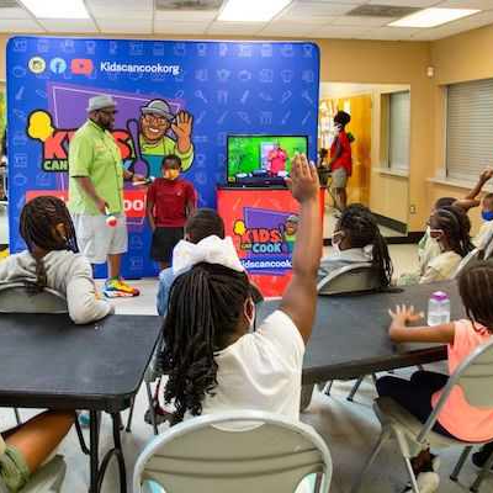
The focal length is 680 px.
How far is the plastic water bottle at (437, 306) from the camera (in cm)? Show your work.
Edges: (438, 291), (438, 324)
Real size: about 12.5 cm
Size in pixels = 324 - 291 = 33 px
Depth = focal length * real size / size in pixels = 680 * 12.5 / 33 = 257.6 cm
